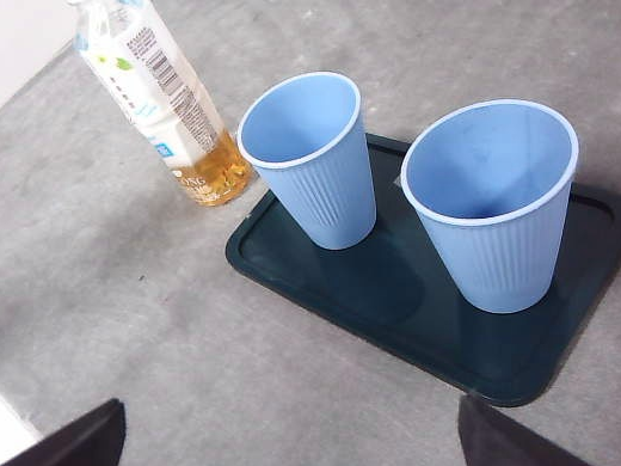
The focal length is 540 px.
Determine the vertical component, in the gripper camera image, of the blue cup near x=301, y=138's offset from the gripper's pointing line. Use mm. Roughly is fine. Leave out the unit. Use signs: + is down.
-31
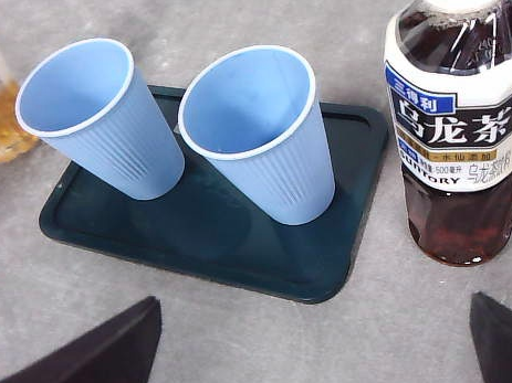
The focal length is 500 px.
Determine the vertical component, in the gripper camera image, of the bottle near x=465, y=49's offset from the gripper's pointing line. Use mm. Roughly is fine. Leave out the unit. Count down as positive.
-55
